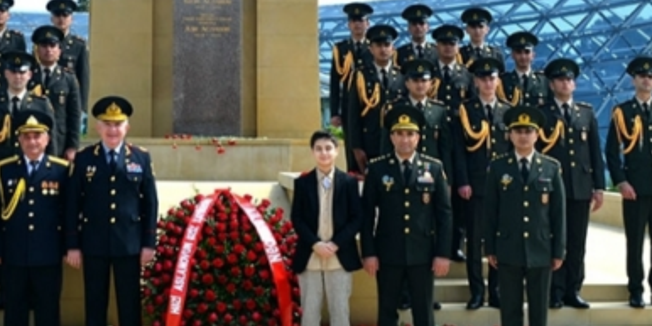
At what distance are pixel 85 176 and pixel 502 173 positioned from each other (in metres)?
2.98

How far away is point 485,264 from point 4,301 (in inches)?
170

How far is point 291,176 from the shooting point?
8.60 meters

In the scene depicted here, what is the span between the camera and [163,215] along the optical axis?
7166 millimetres

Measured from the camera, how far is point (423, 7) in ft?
27.2

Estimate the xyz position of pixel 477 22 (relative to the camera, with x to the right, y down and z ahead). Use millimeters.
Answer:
(1445, -1358, 8291)

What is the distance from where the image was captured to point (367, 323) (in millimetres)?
6963

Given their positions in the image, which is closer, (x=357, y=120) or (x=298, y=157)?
(x=357, y=120)

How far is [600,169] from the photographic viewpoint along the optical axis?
754cm

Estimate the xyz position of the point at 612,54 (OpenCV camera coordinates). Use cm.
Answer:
(1560, -599, 4814)

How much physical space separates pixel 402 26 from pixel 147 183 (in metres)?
53.0

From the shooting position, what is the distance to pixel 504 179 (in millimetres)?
6171

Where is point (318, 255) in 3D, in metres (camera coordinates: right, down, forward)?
(-0.06, 0.64, 5.86)

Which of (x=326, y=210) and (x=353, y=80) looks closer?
(x=326, y=210)

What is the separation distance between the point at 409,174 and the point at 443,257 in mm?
610

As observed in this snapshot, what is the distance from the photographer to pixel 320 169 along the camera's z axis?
5.93 m

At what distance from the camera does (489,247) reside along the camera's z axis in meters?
6.19

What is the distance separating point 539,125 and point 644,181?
1946 mm

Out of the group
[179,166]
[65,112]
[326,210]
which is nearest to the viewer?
[326,210]

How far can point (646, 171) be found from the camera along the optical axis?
7.72 metres

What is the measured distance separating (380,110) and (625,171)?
2204 mm

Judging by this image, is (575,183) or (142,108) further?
(142,108)

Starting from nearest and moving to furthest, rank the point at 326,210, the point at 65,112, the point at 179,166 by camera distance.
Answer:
the point at 326,210
the point at 65,112
the point at 179,166
